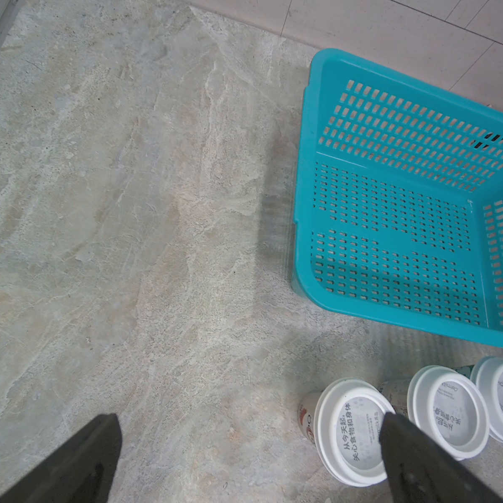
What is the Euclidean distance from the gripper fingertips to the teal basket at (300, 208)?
16.7 centimeters

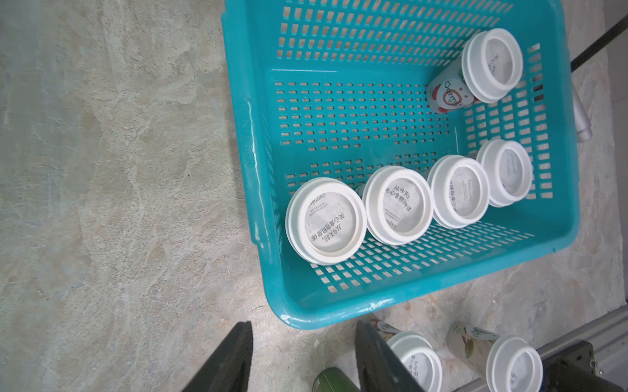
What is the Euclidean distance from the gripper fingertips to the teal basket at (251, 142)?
10.3 centimeters

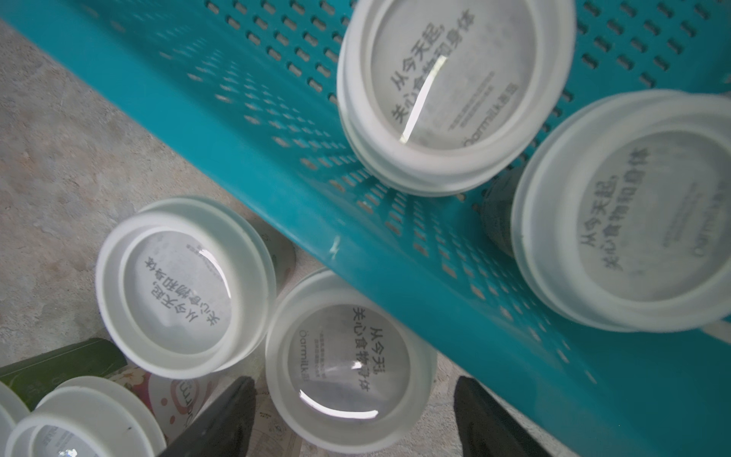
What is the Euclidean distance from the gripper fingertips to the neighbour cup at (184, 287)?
8.2 centimeters

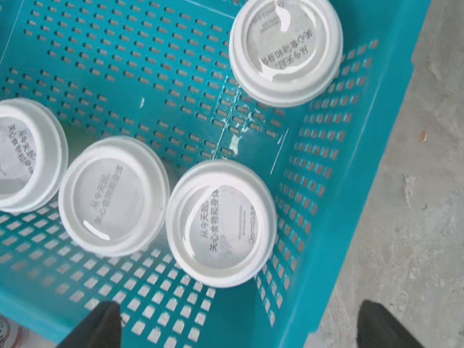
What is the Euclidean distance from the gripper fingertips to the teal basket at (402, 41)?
14.5 centimeters

